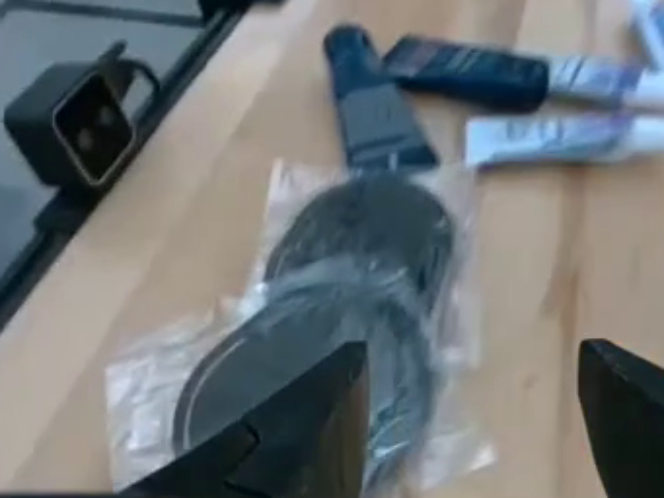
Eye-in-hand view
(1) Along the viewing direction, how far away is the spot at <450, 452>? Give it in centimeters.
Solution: 22.0 centimeters
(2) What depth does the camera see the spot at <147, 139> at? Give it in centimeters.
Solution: 35.8 centimeters
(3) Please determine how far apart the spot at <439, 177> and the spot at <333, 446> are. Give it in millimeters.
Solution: 243 millimeters
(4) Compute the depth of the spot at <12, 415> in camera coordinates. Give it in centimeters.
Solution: 25.5 centimeters
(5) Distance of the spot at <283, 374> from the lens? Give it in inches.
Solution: 9.1 inches
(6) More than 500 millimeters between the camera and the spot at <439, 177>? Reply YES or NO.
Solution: NO
